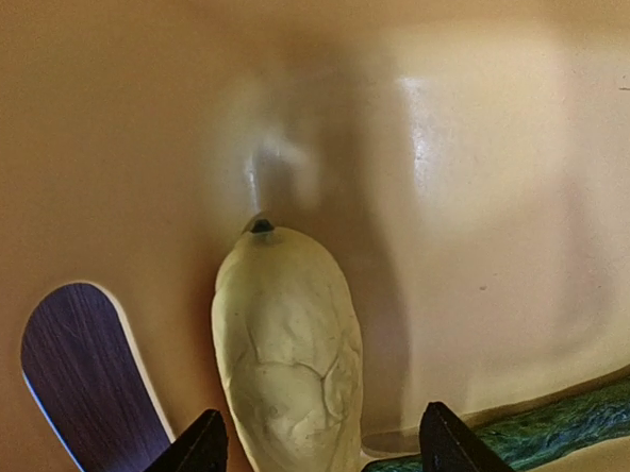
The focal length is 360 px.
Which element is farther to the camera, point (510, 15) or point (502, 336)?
point (502, 336)

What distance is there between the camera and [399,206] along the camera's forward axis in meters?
0.117

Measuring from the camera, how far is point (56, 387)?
0.195m

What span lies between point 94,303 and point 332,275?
134 millimetres

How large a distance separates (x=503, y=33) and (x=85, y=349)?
9.78 inches

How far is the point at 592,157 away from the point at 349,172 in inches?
3.53

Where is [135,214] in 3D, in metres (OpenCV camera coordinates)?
(-0.042, -0.005, 0.078)

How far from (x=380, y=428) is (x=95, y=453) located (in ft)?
0.758

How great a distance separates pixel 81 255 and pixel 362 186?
86mm

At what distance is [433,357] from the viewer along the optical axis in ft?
0.436

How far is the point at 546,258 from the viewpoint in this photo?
114 mm

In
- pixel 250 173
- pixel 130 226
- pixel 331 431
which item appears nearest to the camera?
pixel 130 226

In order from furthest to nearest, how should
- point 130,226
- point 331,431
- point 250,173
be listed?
point 250,173 > point 331,431 > point 130,226

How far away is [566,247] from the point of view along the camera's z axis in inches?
4.40

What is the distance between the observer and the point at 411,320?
0.423ft

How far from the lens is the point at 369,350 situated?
0.444ft

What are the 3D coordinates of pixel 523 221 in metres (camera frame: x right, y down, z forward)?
(0.073, -0.005, 0.112)

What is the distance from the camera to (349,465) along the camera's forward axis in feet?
0.384

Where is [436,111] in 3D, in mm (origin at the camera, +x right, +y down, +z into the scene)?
(39, -40, 106)

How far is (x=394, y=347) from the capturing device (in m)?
0.133

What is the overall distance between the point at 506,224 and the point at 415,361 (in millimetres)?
64
